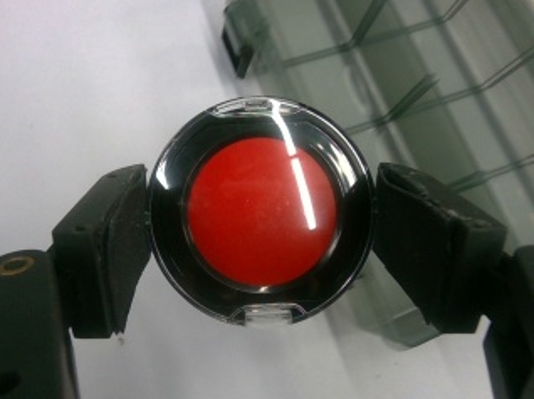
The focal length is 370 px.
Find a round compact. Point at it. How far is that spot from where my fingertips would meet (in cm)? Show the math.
Where the fingertips would meet: pixel (263, 218), depth ≈ 11.2 cm
Round compact: pixel (261, 186), depth ≈ 8.5 cm
Ahead = object depth - fingertip depth = 8.5 - 11.2 = -2.7 cm
Right of the fingertips ≈ -0.3 cm
Down from the fingertips ≈ -0.9 cm
Distance = √(ahead² + right² + down²) = √((-2.7)² + (-0.3)² + (-0.9)²) = 2.9 cm
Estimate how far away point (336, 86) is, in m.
0.202
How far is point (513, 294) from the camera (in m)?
0.062
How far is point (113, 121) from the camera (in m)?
0.187
